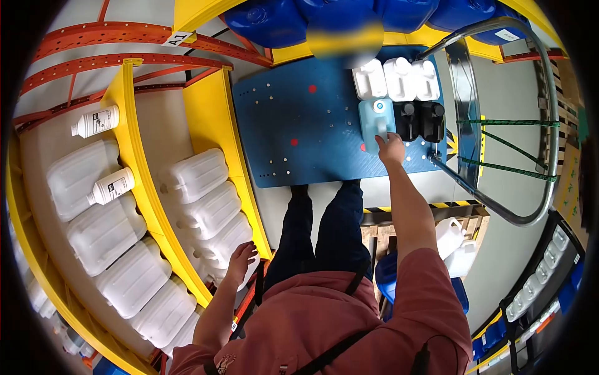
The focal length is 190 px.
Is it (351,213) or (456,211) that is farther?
(456,211)

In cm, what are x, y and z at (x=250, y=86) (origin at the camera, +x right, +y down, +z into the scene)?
(-27.7, -52.5, 91.2)

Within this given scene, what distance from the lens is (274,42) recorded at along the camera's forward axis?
824mm

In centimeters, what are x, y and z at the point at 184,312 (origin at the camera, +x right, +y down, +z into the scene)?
(-56.1, 61.3, 63.3)

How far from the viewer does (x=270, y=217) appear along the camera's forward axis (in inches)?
55.79

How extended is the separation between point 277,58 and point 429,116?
31.29 inches

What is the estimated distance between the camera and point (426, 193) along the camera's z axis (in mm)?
1103

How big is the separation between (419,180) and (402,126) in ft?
2.401

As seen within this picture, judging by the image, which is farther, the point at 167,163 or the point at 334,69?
the point at 167,163

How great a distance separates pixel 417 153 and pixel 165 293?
1355 mm

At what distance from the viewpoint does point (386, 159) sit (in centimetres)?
49.0

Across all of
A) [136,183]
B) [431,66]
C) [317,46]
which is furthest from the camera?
[317,46]

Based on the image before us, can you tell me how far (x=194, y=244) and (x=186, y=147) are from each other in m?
0.609

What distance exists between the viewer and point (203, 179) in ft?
3.152

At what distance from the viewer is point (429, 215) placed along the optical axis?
32.6 centimetres

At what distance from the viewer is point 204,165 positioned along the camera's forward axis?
0.957m

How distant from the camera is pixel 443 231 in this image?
2.781ft

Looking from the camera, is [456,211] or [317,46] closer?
[317,46]

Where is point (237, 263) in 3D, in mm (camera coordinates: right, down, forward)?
(-184, 228, 495)

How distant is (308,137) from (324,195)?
16.69 inches

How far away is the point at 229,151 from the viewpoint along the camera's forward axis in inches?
45.85

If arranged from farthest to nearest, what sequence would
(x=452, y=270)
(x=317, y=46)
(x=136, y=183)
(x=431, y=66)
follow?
(x=452, y=270) → (x=317, y=46) → (x=136, y=183) → (x=431, y=66)

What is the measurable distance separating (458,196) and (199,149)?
1898mm
